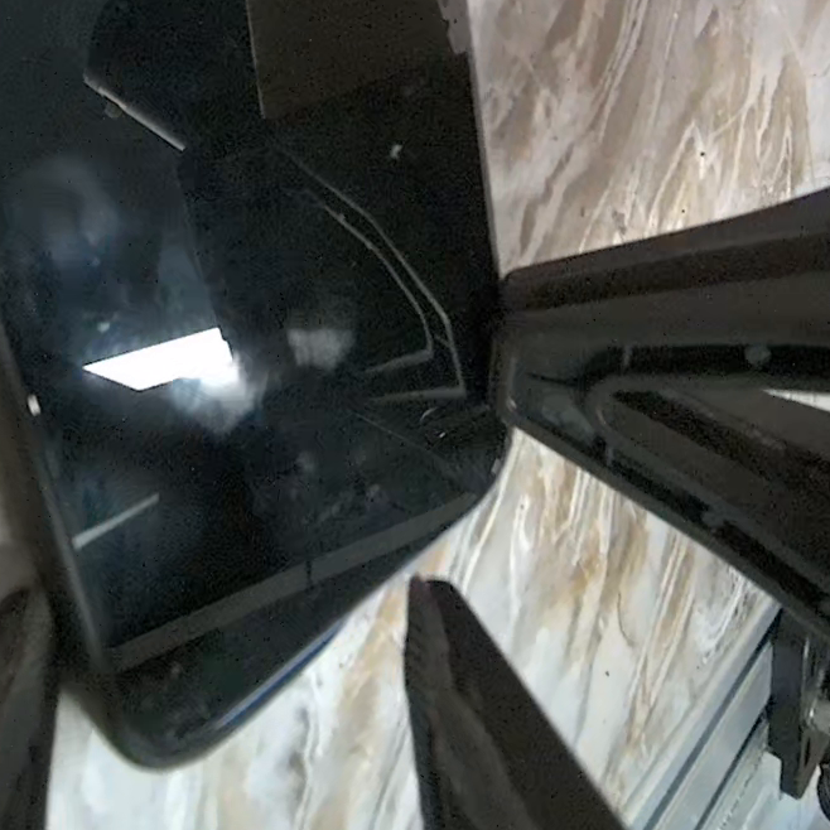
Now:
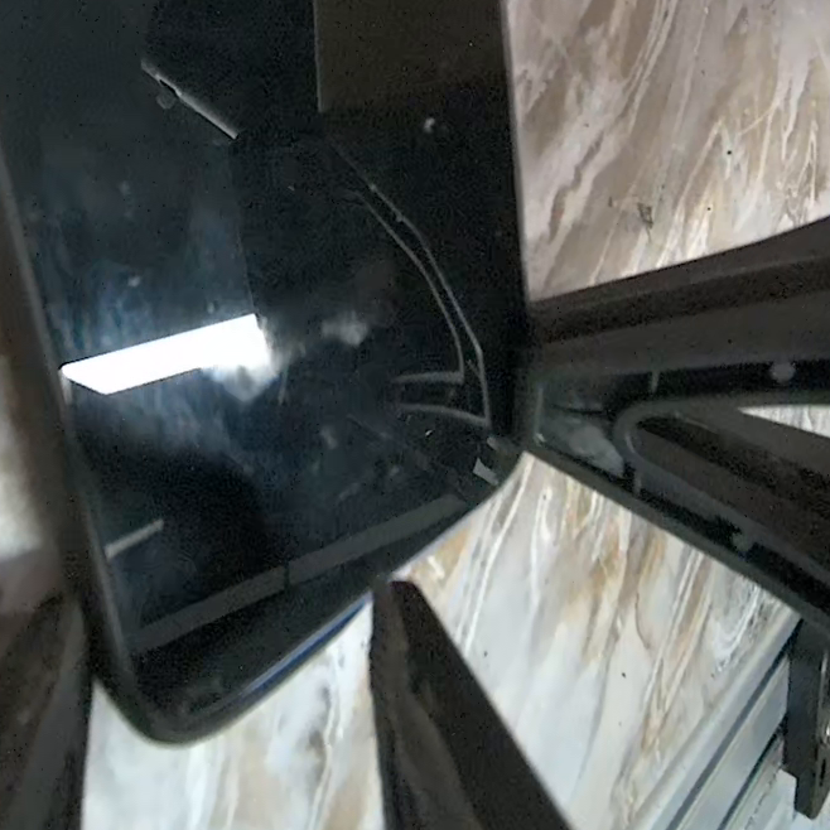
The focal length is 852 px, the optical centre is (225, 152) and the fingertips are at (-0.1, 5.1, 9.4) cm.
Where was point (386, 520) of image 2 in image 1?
[365, 538]
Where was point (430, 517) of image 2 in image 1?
[410, 534]
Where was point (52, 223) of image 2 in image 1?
[18, 275]
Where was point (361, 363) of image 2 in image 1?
[336, 386]
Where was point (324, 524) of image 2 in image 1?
[303, 546]
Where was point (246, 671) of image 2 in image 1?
[228, 695]
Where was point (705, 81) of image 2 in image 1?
[676, 85]
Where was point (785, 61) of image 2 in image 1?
[757, 59]
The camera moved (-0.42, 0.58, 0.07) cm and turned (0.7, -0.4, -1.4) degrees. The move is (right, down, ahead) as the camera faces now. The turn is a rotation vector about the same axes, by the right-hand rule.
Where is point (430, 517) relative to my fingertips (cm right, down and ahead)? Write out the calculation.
Match in image 1: (410, 534)
Lens distortion: small, but non-square pixels can throw off triangulation
Depth by eye ≈ 12.5 cm
Right of the camera ≈ 3.0 cm
Down from the camera ≈ 5.0 cm
Offset = (right, down, depth) - fingertips = (3.0, 5.0, 12.5) - (-0.1, 5.1, 9.4) = (3.1, -0.1, 3.1) cm
Would closing now pinch that exact spot? no
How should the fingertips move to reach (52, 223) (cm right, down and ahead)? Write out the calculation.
Match in image 1: (18, 275)
Lens distortion: small
Corrected for the turn = (18, 275) rotated by (-0.7, 0.4, 1.4) degrees = (21, 280)
Shift in y = 280 - 223 = 57 px
Pixels from centre = 280 - 152 = 128 px
Depth = (focal length · move down - pixels from centre · move ahead) / shift = (852 · 0.58 - 128 · 0.07) / 57 = (494.16 - 8.96) / 57 = 485.2 / 57 = 8.5 cm
Right of the camera = (x - centre x) · depth / focal length = (52 - 225) · 8.5 / 852 = -1.7 cm
Down from the camera = (y - centre y) · depth / focal length = (223 - 152) · 8.5 / 852 = 0.7 cm
Offset = (right, down, depth) - fingertips = (-1.7, 0.7, 8.5) - (-0.1, 5.1, 9.4) = (-1.6, -4.4, -0.9) cm
Would closing now pinch that exact spot? no
